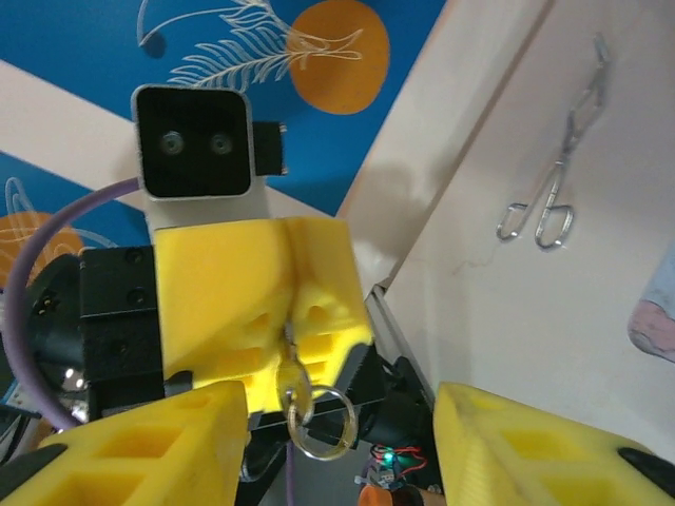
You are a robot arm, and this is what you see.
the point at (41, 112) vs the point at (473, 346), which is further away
point at (41, 112)
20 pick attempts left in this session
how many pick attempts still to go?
20 pick attempts
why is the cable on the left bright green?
It isn't green, the cable on the left is purple.
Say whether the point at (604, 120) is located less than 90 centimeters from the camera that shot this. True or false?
True
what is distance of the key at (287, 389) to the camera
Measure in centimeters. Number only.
10.6
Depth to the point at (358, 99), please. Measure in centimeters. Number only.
65.3
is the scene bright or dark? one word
Bright
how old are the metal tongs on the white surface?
can't tell from a photo
